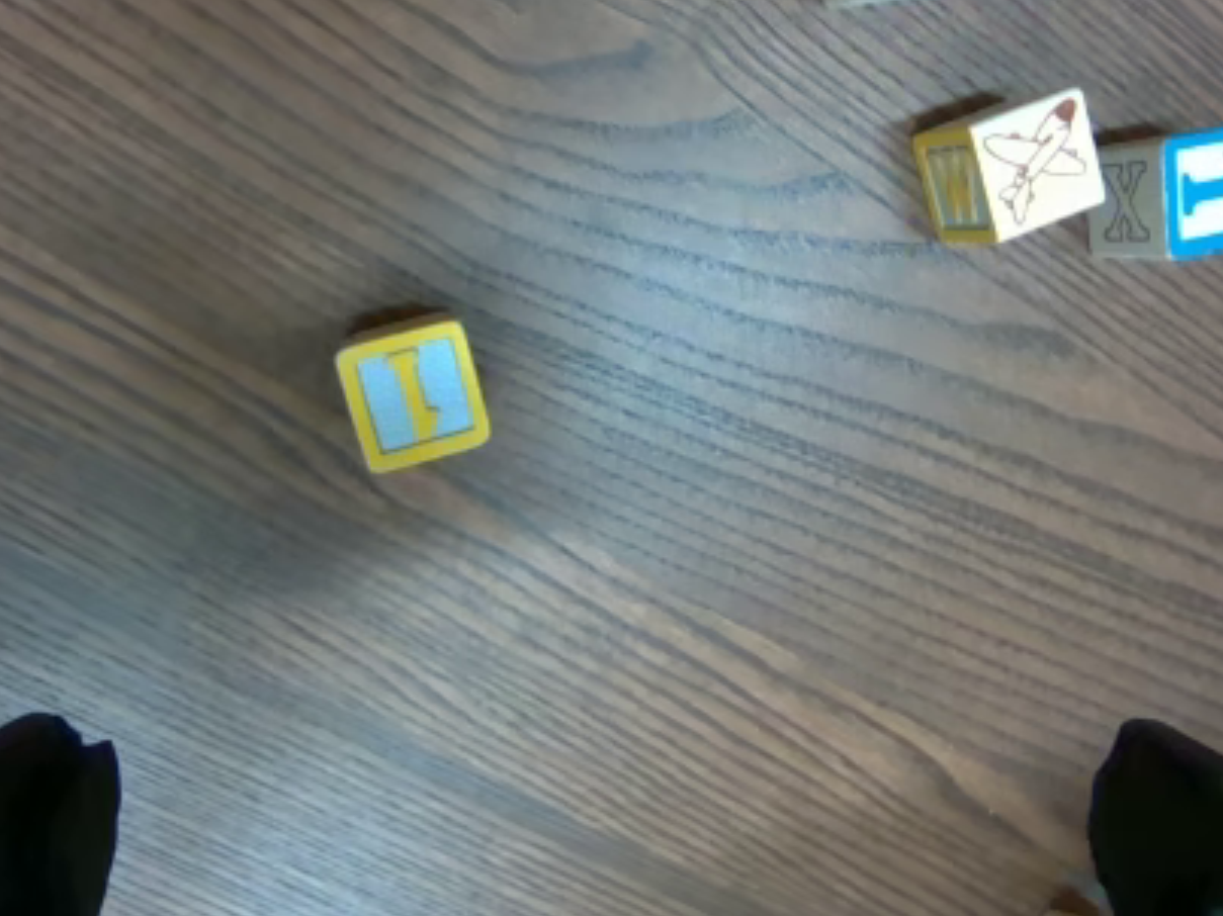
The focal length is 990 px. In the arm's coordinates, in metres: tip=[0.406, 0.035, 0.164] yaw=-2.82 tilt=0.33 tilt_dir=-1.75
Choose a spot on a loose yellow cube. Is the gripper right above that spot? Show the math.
Loose yellow cube: at (417, 392)
Going straight down, the gripper lands at: (461, 449)
Gap right in the image ≈ -0.012 m
Gap up in the image ≈ 0.020 m
Image right, in the arm's axes = (cos(yaw), sin(yaw)) = (cos(-2.82), sin(-2.82)) = (-0.949, -0.316)
Image up, in the arm's axes = (-sin(yaw), cos(yaw)) = (0.316, -0.949)
Move = gap right × image right + gap up × image up = -0.012 × (-0.949, -0.316) + 0.020 × (0.316, -0.949) = (0.018, -0.015) m
New position = tip + move = (0.406, 0.035) + (0.018, -0.015) = (0.424, 0.020) m
Distance to move = √(0.018² + (-0.015)²) = 0.023 m
Lined up (within 0.02 m)? 0.023 ≥ 0.02, so no
